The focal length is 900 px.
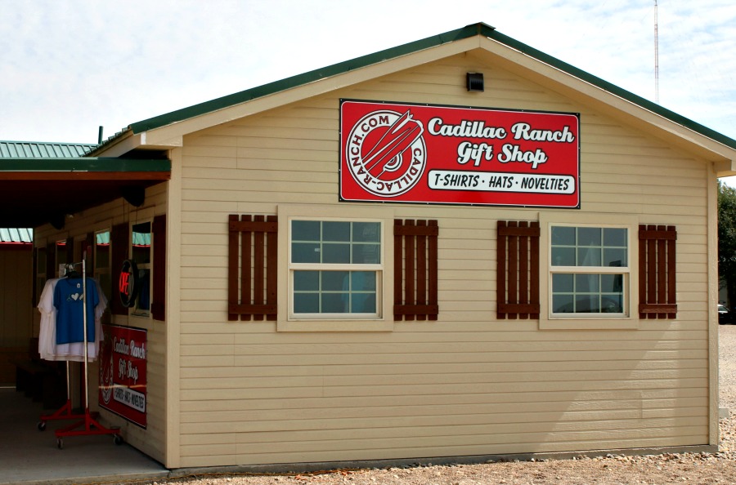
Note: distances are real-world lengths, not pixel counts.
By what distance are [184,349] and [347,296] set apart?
167 cm

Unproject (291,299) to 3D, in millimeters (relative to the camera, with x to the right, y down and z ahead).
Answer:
(-741, 551, 8688)

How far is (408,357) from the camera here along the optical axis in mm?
9031

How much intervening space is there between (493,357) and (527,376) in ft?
1.44

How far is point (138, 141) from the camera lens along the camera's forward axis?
26.4 ft

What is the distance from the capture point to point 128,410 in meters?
9.55

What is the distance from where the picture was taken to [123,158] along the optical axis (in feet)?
27.0

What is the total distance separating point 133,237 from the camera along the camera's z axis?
31.7ft

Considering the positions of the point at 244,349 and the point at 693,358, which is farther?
the point at 693,358

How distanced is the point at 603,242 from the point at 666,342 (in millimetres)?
1338

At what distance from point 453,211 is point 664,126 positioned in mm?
2567

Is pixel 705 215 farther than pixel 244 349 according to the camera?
Yes

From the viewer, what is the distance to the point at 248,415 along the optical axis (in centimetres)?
849

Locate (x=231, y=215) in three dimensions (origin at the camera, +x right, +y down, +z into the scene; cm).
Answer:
(-130, -26, 849)

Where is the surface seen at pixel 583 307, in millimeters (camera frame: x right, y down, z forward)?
(2325, 701, 9672)

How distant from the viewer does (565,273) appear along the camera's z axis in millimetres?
9602

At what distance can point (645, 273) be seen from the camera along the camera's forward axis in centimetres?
984

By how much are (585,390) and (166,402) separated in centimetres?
437

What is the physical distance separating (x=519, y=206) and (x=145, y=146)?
12.7 ft

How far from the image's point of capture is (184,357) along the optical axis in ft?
27.3
